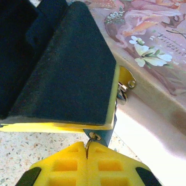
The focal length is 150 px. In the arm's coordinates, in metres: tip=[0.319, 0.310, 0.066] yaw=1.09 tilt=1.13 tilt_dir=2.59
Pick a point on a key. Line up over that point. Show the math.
Key: pixel (88, 144)
Where the gripper would land: (87, 150)
Offset right in the image ≈ 0.000 m
Offset up in the image ≈ 0.001 m
Image right, in the arm's axes = (cos(yaw), sin(yaw)) = (cos(1.09), sin(1.09)) = (0.462, 0.887)
Image up, in the arm's axes = (-sin(yaw), cos(yaw)) = (-0.887, 0.462)
Move = offset right × image right + offset up × image up = 0.000 × (0.462, 0.887) + 0.001 × (-0.887, 0.462) = (-0.001, 0.000) m
Goal = tip + move = (0.319, 0.310) + (-0.001, 0.000) = (0.318, 0.310) m
Length of the move = √((-0.001)² + 0.000²) = 0.001 m
Lined up already (within 0.02 m)? 0.001 < 0.02, so yes
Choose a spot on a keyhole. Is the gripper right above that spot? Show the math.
Keyhole: pixel (96, 135)
Where the gripper would land: (87, 150)
Offset right in the image ≈ 0.006 m
Offset up in the image ≈ 0.009 m
Image right, in the arm's axes = (cos(yaw), sin(yaw)) = (cos(1.09), sin(1.09)) = (0.462, 0.887)
Image up, in the arm's axes = (-sin(yaw), cos(yaw)) = (-0.887, 0.462)
Move = offset right × image right + offset up × image up = 0.006 × (0.462, 0.887) + 0.009 × (-0.887, 0.462) = (-0.005, 0.009) m
Goal = tip + move = (0.319, 0.310) + (-0.005, 0.009) = (0.314, 0.319) m
Length of the move = √((-0.005)² + 0.009²) = 0.010 m
Lined up (within 0.02 m)? 0.010 < 0.02, so yes
